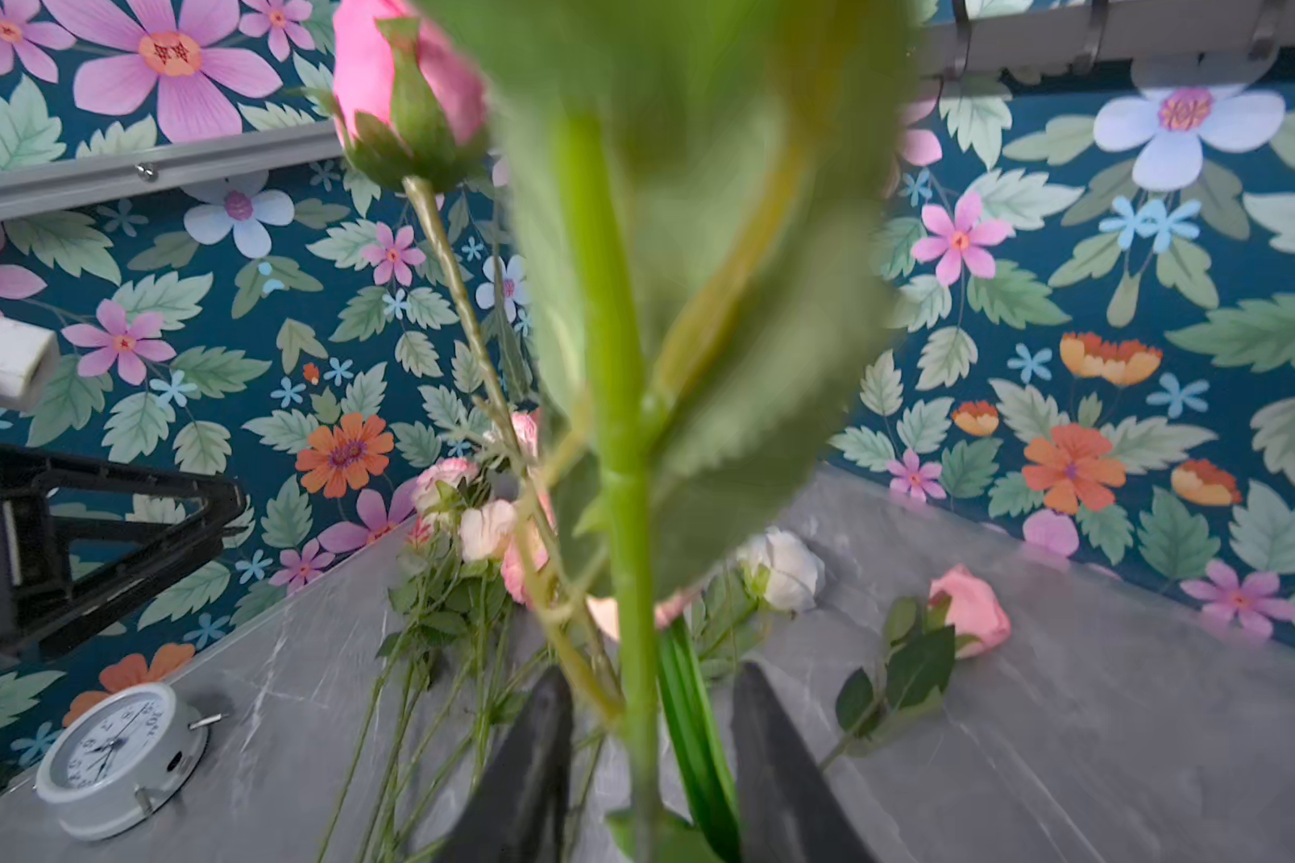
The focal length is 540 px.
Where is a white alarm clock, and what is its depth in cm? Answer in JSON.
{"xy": [116, 761], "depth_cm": 39.5}
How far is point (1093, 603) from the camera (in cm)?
45.0
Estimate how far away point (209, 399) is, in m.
0.53
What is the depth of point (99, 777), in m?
0.39
